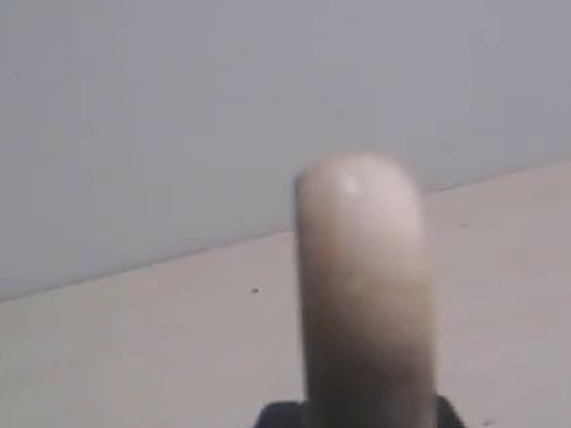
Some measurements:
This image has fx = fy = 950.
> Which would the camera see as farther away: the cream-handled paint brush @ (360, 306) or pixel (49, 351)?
pixel (49, 351)
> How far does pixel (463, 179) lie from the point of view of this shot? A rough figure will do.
544 millimetres
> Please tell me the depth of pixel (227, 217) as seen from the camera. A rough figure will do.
553 millimetres
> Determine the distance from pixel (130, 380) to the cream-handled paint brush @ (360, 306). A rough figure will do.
370 millimetres
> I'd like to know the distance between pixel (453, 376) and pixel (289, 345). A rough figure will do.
83 millimetres
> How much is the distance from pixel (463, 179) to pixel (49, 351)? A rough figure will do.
244 millimetres
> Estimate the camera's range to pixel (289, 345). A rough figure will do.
423 millimetres
